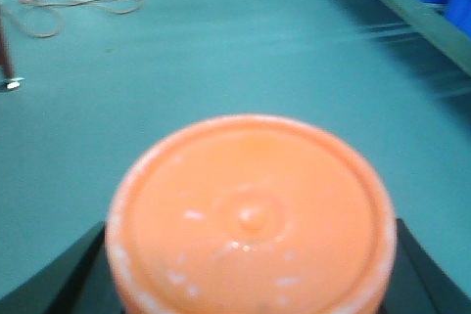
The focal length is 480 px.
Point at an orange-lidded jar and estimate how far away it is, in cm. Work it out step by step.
Pixel: (251, 233)
Edges: (106, 242), (396, 242)
Size in pixels = 396 - 106 = 290 px
True size ≈ 5.3 cm
Distance from the camera = focal length * true size / size in pixels = 480 * 5.3 / 290 = 8.8 cm
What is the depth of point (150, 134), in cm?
168.0
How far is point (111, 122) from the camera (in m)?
1.71
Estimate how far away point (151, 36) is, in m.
2.17
